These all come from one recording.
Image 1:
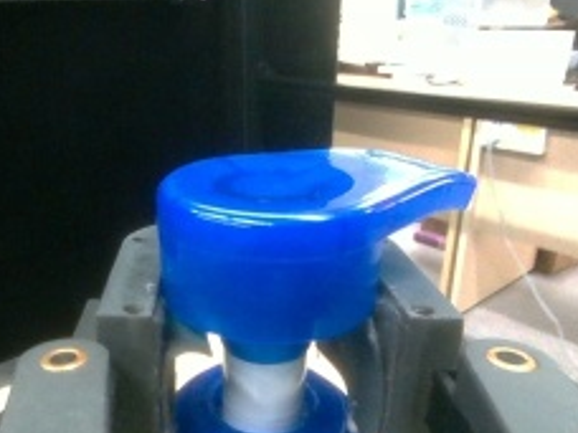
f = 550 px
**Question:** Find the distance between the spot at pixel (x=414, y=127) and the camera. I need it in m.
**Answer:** 1.86

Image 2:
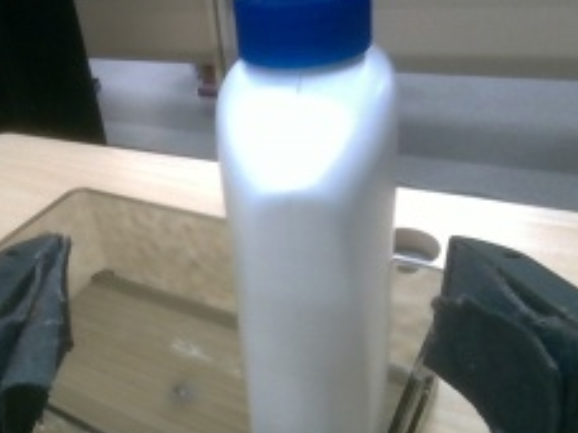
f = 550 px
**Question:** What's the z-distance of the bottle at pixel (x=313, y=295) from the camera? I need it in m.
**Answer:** 0.14

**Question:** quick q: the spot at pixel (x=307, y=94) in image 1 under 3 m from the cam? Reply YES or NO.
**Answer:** YES

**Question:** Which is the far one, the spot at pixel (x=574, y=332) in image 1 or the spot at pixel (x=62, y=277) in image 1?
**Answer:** spot at pixel (x=574, y=332) in image 1

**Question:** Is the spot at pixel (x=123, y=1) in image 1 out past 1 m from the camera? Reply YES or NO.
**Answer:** YES

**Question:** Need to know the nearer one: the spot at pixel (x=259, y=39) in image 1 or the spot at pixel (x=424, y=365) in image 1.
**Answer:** spot at pixel (x=424, y=365) in image 1

